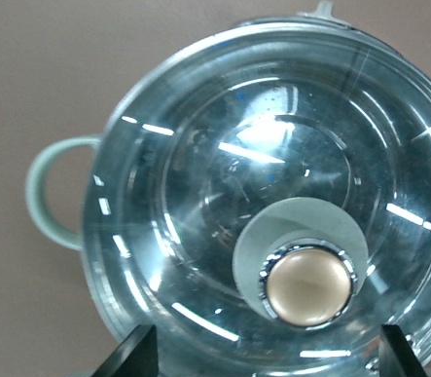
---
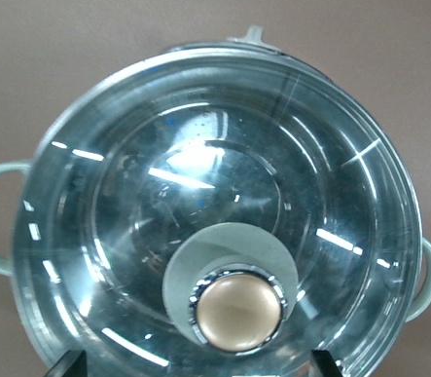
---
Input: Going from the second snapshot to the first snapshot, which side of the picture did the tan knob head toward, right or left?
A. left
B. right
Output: B
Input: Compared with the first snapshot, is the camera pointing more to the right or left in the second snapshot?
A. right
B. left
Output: A
